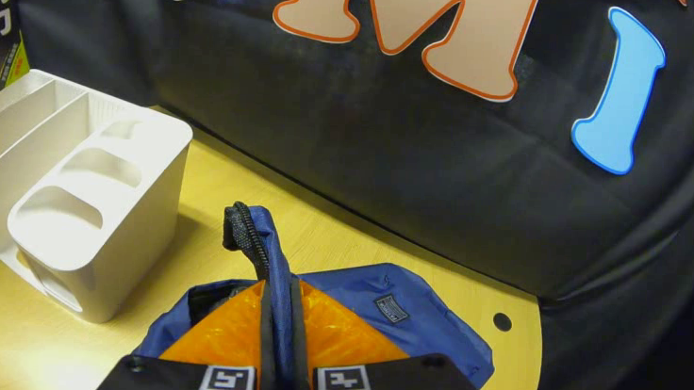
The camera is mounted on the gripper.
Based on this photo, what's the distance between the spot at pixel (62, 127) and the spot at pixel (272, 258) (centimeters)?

Straight line: 39.6 centimeters.

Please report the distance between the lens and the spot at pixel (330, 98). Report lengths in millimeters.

It's roughly 461 millimeters from the lens.

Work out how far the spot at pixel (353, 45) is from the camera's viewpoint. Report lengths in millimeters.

387 millimeters or so.

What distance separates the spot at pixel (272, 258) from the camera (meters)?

Estimated at 0.143 meters.

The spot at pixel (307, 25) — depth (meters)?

0.373 meters or so.

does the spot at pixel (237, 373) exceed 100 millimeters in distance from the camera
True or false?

False

